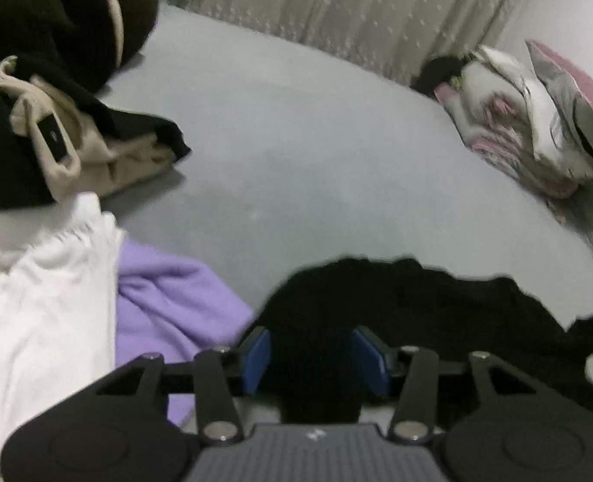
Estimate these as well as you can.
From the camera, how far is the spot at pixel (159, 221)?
Close to 27 cm.
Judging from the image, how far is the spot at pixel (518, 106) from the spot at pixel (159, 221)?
That's roughly 110 cm.
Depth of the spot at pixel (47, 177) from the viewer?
Roughly 15 cm.
